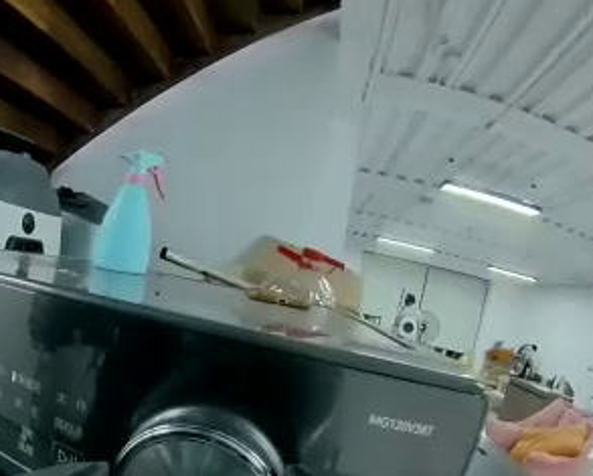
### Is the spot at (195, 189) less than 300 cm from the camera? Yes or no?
yes

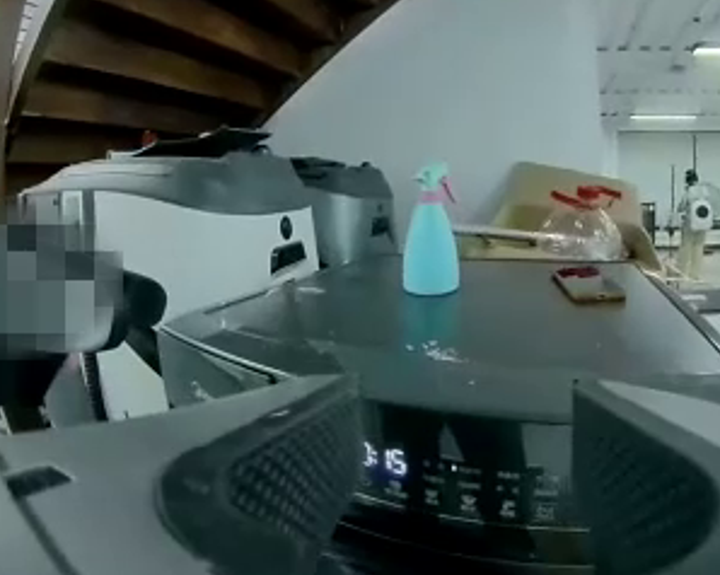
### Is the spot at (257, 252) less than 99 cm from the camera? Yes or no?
yes

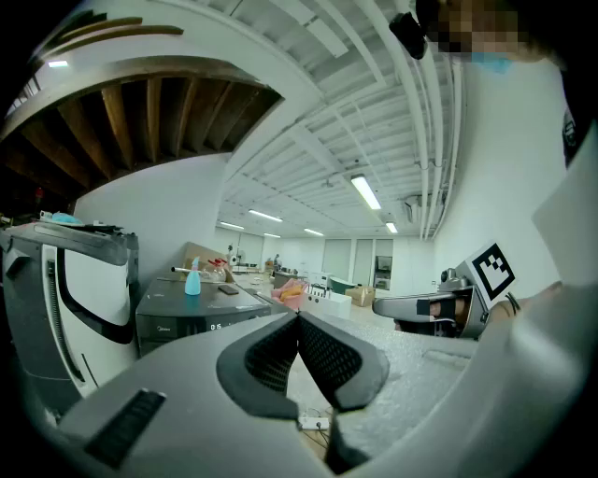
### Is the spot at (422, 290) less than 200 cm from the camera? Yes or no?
no

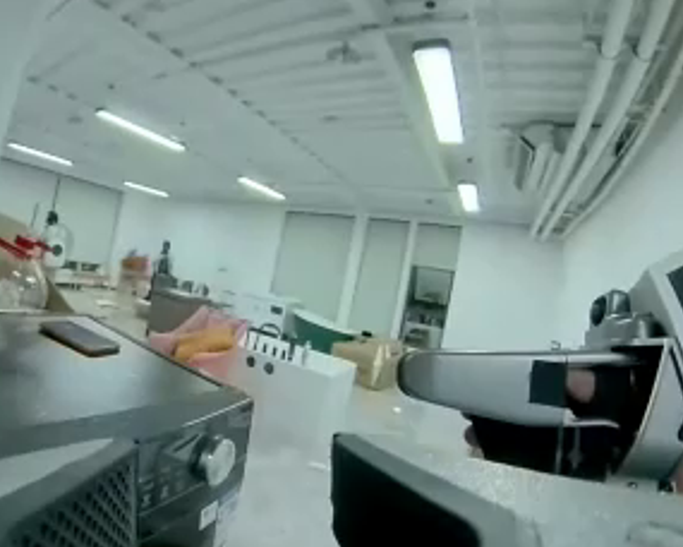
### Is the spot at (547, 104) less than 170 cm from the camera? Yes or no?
no

